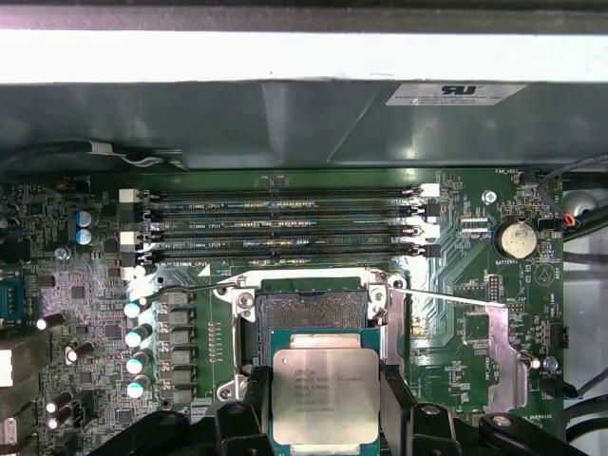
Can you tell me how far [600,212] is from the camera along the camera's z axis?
0.724ft

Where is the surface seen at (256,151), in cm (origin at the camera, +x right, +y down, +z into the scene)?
(-2.0, -3.6, 16.8)

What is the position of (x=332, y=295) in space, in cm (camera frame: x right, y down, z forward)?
(1.6, 3.4, 20.1)

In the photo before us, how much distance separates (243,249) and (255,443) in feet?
0.39

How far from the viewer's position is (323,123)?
4.69 inches

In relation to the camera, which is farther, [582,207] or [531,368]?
[582,207]

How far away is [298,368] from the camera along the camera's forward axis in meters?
0.15

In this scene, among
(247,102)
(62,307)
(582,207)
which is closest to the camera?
(247,102)

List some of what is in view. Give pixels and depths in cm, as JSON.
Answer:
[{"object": "silvery-topped square cpu", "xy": [325, 394], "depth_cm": 15.2}, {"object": "dark square metal-framed socket", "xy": [312, 309], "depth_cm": 20.1}]

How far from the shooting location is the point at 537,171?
0.20 metres

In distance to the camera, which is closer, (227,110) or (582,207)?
(227,110)

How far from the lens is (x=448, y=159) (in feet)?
0.63

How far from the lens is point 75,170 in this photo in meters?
0.19

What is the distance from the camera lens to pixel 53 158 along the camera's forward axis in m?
0.16

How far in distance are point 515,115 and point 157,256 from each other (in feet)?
0.56

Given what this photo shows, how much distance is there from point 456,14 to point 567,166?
0.17 metres

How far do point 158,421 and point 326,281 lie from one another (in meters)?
0.11

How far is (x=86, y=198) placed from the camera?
19.6 cm
